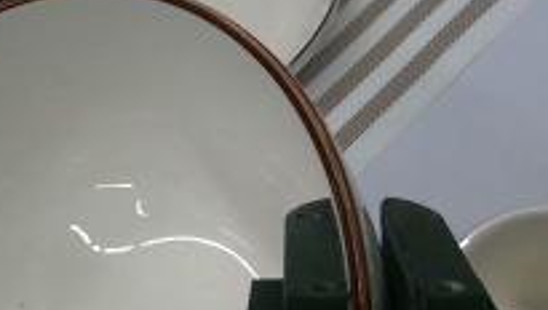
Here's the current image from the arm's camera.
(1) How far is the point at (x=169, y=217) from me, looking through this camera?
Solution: 18.0 cm
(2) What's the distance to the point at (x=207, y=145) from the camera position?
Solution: 16.5 cm
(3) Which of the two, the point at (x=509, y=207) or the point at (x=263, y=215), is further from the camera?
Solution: the point at (x=509, y=207)
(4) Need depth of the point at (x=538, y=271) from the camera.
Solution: 17.5 cm
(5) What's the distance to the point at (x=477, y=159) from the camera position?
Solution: 24.4 cm
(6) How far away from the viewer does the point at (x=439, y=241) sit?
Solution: 8.8 cm
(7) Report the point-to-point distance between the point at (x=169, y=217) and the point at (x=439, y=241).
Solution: 10.8 cm
